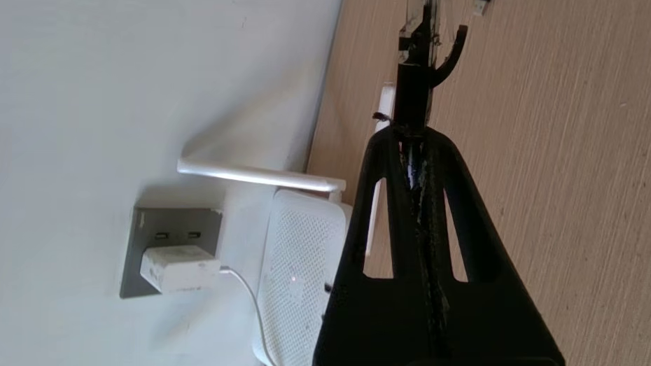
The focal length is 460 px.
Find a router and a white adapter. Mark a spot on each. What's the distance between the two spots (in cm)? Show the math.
Router: at (297, 282), depth ≈ 47.9 cm
White adapter: at (178, 269), depth ≈ 40.2 cm
Difference in the image plane ≈ 9.8 cm
Depth difference = 47.9 - 40.2 = 7.7 cm
Straight-line distance = √(difference in the image plane² + depth difference²) = √(9.8² + 7.7²) = 12.5 cm
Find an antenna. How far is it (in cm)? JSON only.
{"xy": [251, 175], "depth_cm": 44.3}
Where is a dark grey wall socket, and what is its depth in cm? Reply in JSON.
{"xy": [132, 253], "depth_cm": 41.2}
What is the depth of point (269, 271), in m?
0.511
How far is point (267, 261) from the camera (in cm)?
51.3
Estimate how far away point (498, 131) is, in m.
0.384
